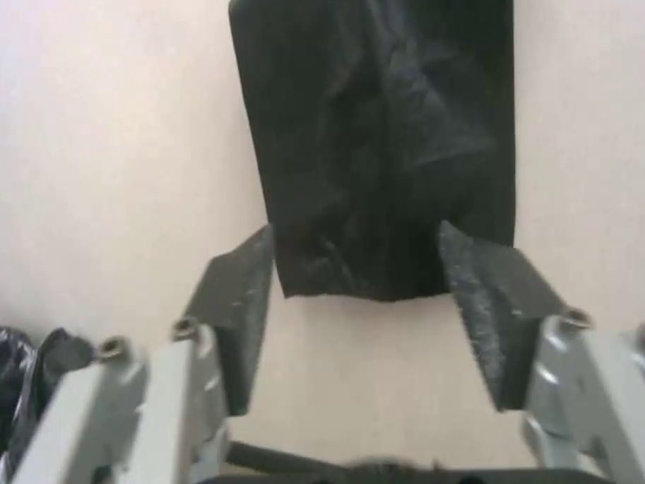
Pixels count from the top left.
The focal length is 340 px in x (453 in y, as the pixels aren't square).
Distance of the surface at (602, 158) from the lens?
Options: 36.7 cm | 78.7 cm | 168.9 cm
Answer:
36.7 cm
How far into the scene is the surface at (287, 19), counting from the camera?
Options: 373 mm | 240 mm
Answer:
373 mm
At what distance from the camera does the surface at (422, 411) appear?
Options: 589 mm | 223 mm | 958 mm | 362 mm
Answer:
589 mm
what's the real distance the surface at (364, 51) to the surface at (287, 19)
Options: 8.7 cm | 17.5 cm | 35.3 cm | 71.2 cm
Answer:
8.7 cm
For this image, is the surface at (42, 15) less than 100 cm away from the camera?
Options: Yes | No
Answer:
Yes
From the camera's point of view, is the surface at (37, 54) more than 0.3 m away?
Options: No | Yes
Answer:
Yes
